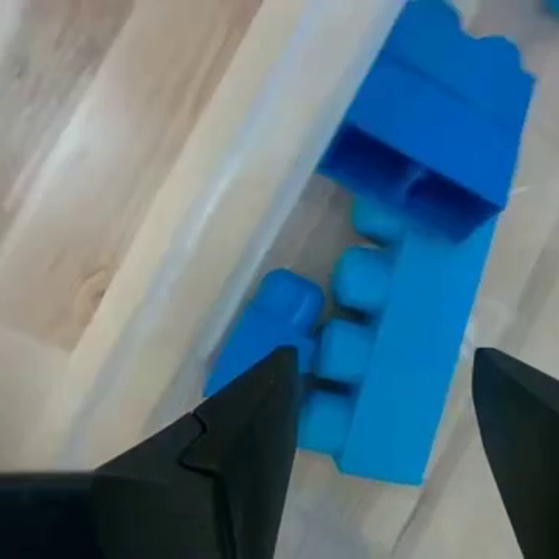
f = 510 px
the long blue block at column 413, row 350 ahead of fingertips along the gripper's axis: 3.3 inches
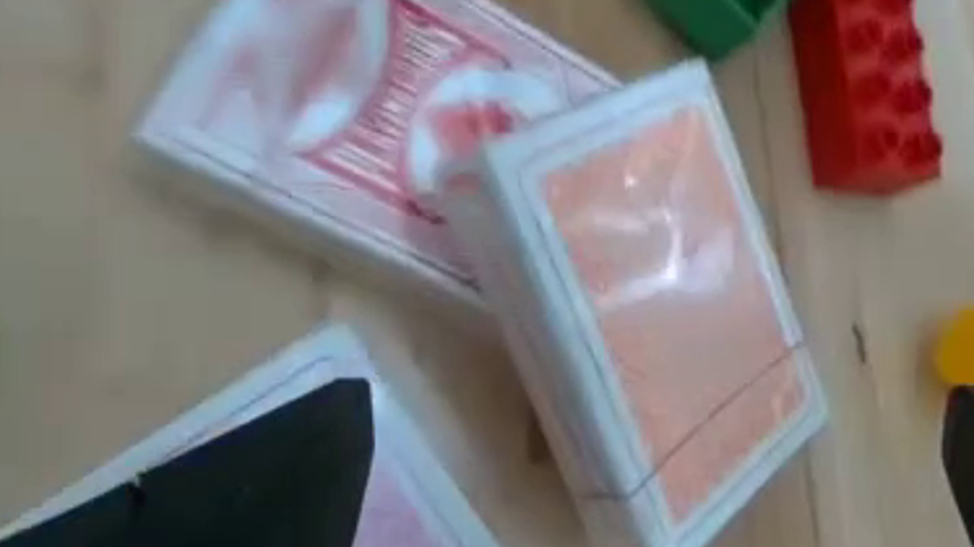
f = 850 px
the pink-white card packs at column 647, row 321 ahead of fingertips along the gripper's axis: 2.2 inches
